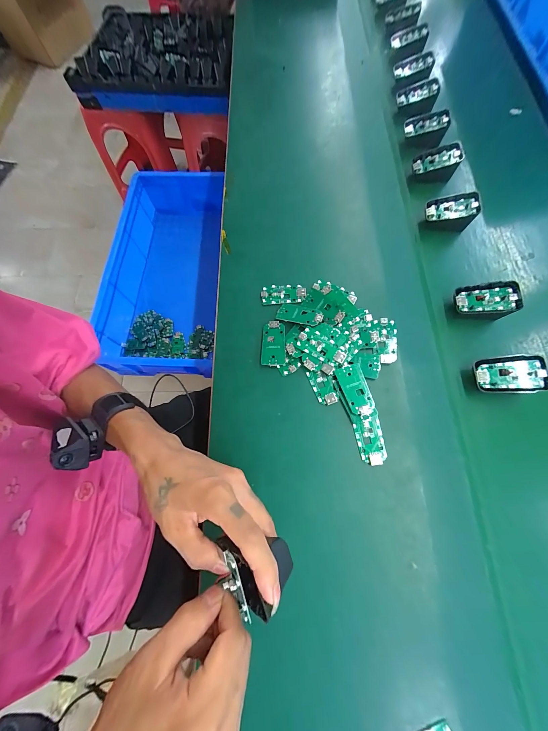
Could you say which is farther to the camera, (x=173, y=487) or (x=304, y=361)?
(x=304, y=361)

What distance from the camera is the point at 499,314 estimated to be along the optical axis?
1.144ft

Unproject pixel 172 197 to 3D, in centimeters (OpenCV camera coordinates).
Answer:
(-35.4, -58.6, 91.7)

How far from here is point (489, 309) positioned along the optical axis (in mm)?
341

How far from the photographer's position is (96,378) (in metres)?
0.323

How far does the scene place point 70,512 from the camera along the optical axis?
32.9 centimetres

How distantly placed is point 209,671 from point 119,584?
0.274 meters

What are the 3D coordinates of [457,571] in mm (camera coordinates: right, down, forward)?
(185, 208, 264)

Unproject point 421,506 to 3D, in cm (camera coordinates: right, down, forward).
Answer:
(16.1, 15.3, 28.7)

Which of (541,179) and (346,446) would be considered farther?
(541,179)

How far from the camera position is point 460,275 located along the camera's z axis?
15.56 inches

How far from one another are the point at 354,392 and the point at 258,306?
7.22 inches

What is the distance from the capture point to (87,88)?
0.946 metres

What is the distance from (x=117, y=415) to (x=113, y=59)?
1.368 metres

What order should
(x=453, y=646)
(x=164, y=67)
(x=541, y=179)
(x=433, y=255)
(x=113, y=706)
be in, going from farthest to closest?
(x=164, y=67) > (x=541, y=179) > (x=433, y=255) > (x=453, y=646) > (x=113, y=706)

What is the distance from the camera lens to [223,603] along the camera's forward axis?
0.661 feet

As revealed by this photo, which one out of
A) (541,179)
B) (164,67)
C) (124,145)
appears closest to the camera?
(541,179)

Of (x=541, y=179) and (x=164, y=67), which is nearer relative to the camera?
(x=541, y=179)

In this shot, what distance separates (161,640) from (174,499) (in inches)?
3.38

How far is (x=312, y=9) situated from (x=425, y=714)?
53.05 inches

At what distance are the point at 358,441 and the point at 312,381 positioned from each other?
3.59 inches

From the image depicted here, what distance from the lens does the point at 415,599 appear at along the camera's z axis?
265 mm

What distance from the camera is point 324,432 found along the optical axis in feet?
1.054
